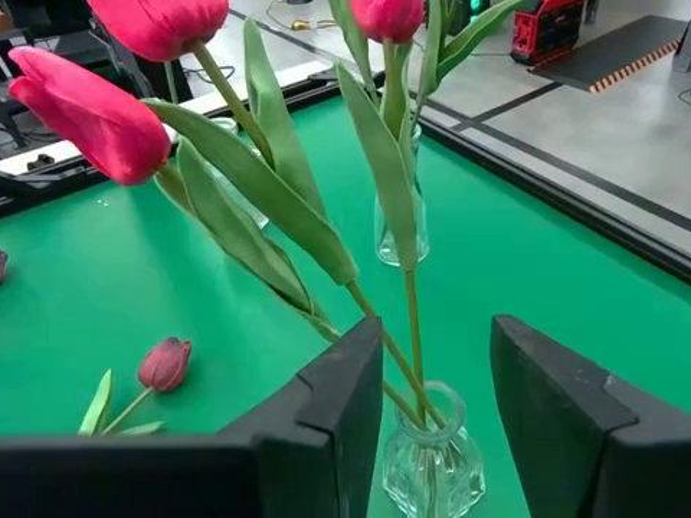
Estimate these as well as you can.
### From which side should air be blown at the leaf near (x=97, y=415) to move it toward the photo's middle, right or left?
left

### Which side edge, left or right, could the leaf reach only after the longer sideways trip?
right

